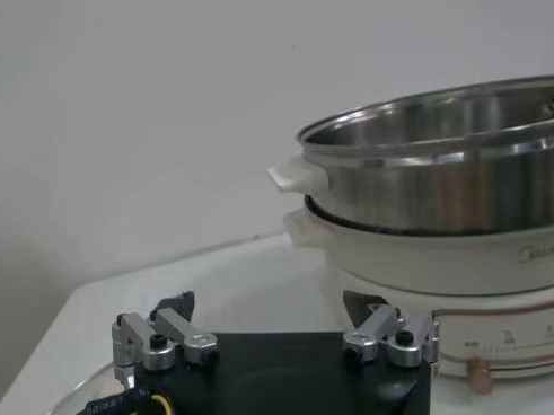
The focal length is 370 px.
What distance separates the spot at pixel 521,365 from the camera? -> 0.304 meters.
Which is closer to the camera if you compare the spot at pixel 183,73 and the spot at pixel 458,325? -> The spot at pixel 458,325.
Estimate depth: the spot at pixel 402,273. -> 0.309 meters.
